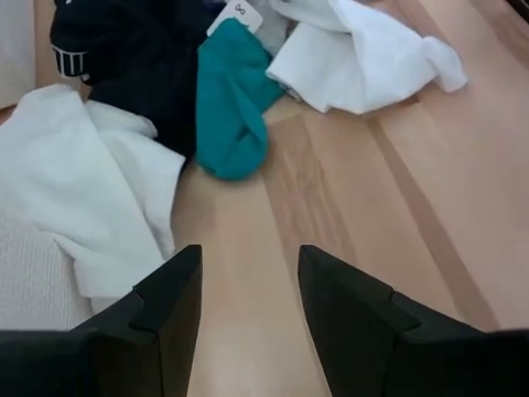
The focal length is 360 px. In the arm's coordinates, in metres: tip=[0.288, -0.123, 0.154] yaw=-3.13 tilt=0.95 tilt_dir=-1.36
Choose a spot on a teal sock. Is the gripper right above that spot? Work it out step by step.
Teal sock: at (233, 99)
Where the gripper would land: (298, 349)
Error right in the image ≈ -0.027 m
Error up in the image ≈ 0.189 m
Image right, in the arm's axes = (cos(yaw), sin(yaw)) = (cos(-3.13), sin(-3.13)) = (-1.000, -0.012)
Image up, in the arm's axes = (-sin(yaw), cos(yaw)) = (0.012, -1.000)
Move = error right × image right + error up × image up = -0.027 × (-1.000, -0.012) + 0.189 × (0.012, -1.000) = (0.029, -0.189) m
Target = tip + move = (0.288, -0.123) + (0.029, -0.189) = (0.317, -0.312) m
Length of the move = √(0.029² + (-0.189)²) = 0.191 m
Lined up (within 0.02 m)? 0.191 ≥ 0.02, so no
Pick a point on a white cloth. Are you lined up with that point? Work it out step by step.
White cloth: at (89, 181)
Where the gripper would land: (298, 349)
Error right in the image ≈ -0.129 m
Error up in the image ≈ 0.108 m
Image right, in the arm's axes = (cos(yaw), sin(yaw)) = (cos(-3.13), sin(-3.13)) = (-1.000, -0.012)
Image up, in the arm's axes = (-sin(yaw), cos(yaw)) = (0.012, -1.000)
Move = error right × image right + error up × image up = -0.129 × (-1.000, -0.012) + 0.108 × (0.012, -1.000) = (0.130, -0.106) m
Target = tip + move = (0.288, -0.123) + (0.130, -0.106) = (0.418, -0.229) m
Length of the move = √(0.130² + (-0.106)²) = 0.168 m
Lined up (within 0.02 m)? 0.168 ≥ 0.02, so no
